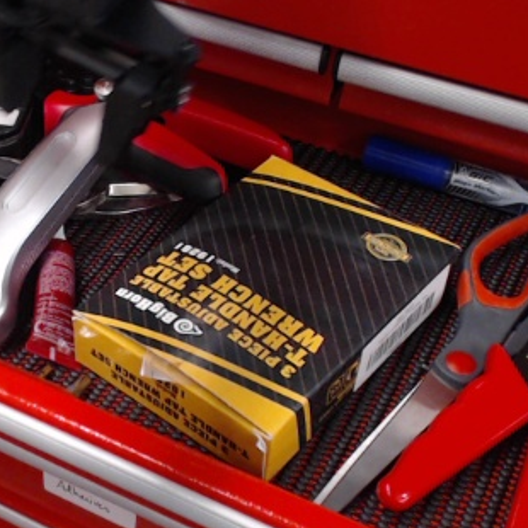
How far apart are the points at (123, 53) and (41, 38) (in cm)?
3.5
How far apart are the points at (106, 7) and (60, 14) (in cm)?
1.7
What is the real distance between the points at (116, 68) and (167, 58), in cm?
2.8
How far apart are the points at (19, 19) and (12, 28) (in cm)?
0.7
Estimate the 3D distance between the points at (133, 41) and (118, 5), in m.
0.019
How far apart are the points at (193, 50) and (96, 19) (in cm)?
3.7
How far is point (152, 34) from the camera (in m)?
0.381
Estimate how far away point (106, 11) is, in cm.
37.9
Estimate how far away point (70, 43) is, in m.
0.401
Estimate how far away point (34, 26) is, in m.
0.405
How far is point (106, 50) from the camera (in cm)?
39.9
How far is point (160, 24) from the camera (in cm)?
38.4
